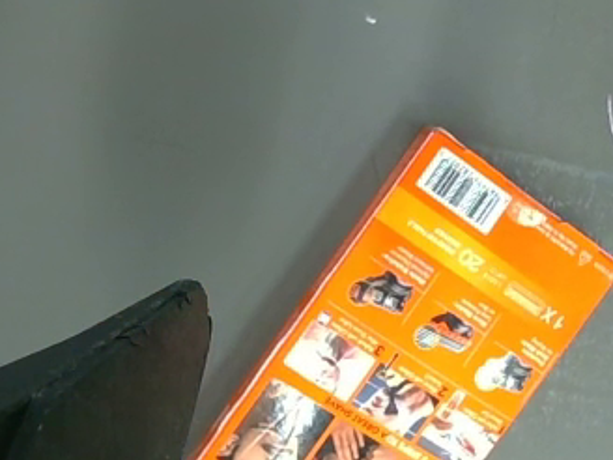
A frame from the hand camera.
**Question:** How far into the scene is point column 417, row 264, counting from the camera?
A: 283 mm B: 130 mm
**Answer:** A

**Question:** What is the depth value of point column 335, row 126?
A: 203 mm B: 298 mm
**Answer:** B

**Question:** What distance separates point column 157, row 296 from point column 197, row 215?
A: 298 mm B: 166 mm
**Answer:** B

